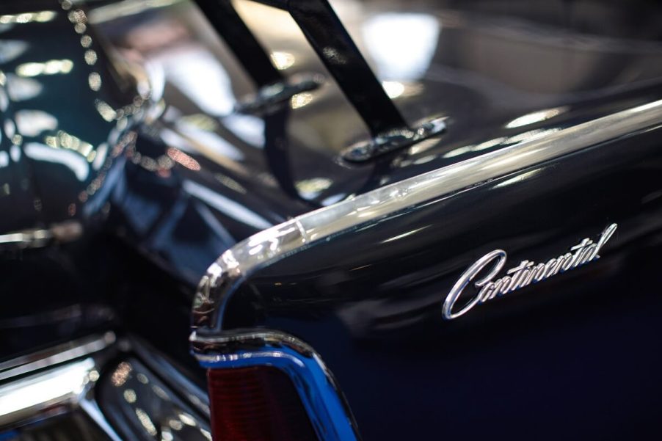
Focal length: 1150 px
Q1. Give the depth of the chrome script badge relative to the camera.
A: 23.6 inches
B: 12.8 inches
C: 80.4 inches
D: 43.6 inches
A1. D

